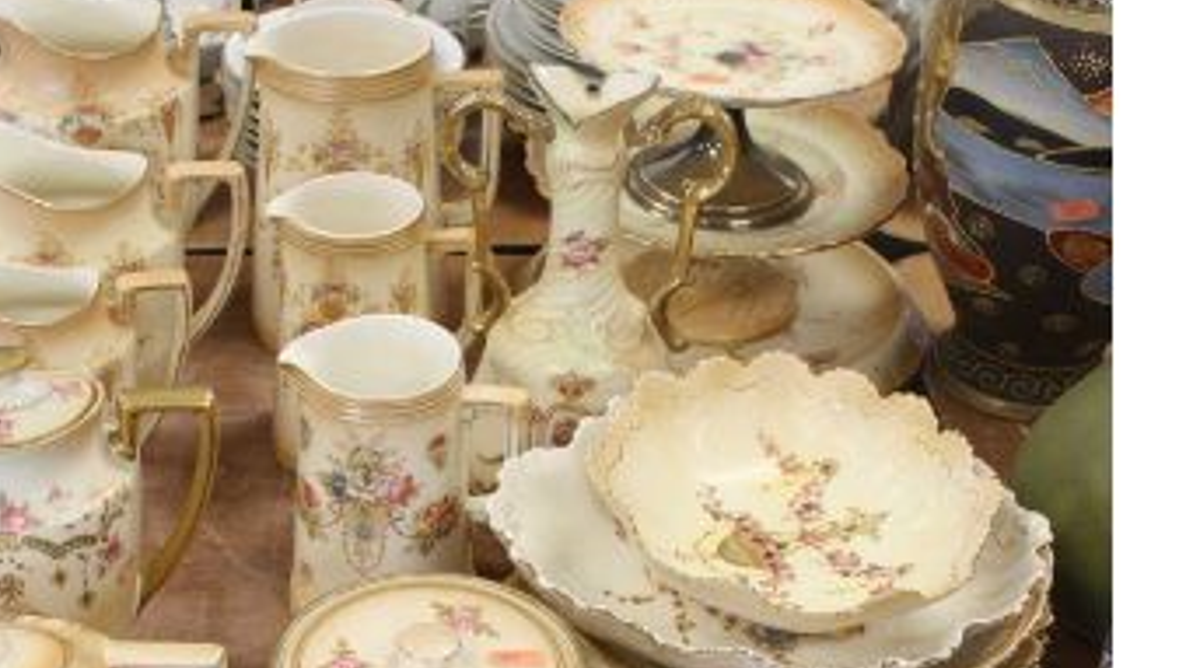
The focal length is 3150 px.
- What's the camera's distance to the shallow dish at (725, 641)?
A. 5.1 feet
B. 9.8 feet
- A
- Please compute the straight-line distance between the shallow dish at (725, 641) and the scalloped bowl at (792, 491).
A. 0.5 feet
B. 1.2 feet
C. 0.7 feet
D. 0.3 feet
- A
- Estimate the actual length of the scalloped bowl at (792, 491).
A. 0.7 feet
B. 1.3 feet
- A
